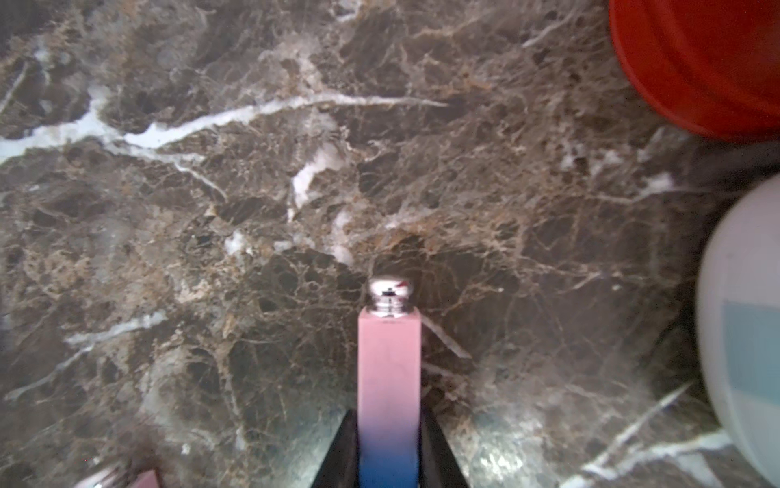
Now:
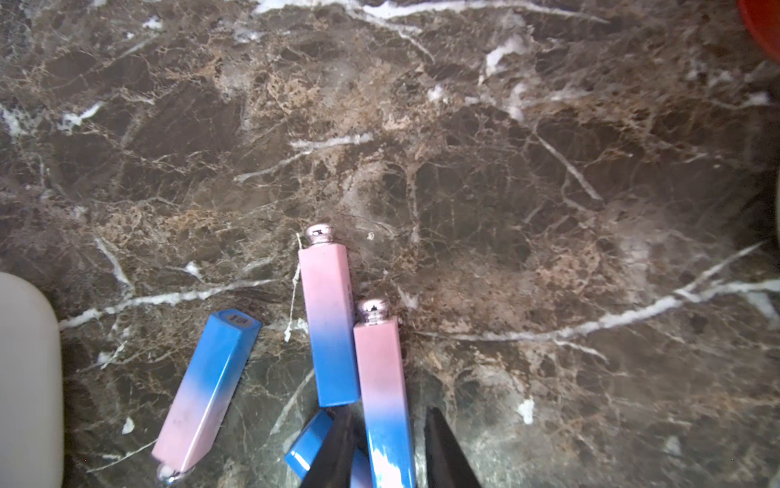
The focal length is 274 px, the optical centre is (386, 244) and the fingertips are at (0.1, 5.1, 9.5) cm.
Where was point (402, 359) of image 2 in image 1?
out of view
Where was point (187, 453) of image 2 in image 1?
out of view
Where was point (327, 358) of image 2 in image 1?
out of view
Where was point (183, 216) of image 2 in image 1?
out of view
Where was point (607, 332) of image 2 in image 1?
out of view
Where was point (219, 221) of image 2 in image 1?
[1, 455]
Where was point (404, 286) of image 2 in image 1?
out of view
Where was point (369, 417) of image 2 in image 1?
out of view
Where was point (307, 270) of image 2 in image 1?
out of view
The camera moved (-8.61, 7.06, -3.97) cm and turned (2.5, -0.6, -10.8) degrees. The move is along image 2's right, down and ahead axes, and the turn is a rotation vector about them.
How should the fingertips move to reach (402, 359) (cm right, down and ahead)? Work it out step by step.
Match in image 1: out of view, so can't triangulate
Depth by eye ≈ 14.4 cm
Right of the camera ≈ 0.8 cm
Down from the camera ≈ 5.6 cm
From the fingertips = (right, down, depth) − fingertips = (0.8, 5.6, 14.4) − (0.1, 5.1, 9.5) = (0.7, 0.5, 4.9) cm
If I closed now, would that point be between the fingertips? no
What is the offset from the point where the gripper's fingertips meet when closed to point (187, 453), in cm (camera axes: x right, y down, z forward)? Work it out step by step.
Match in image 1: out of view, so can't triangulate
Depth by eye ≈ 13.0 cm
Right of the camera ≈ -9.5 cm
Down from the camera ≈ 9.2 cm
From the fingertips = (right, down, depth) − fingertips = (-9.5, 9.2, 13.0) − (0.1, 5.1, 9.5) = (-9.6, 4.1, 3.5) cm
If I closed now, would that point be between the fingertips? no
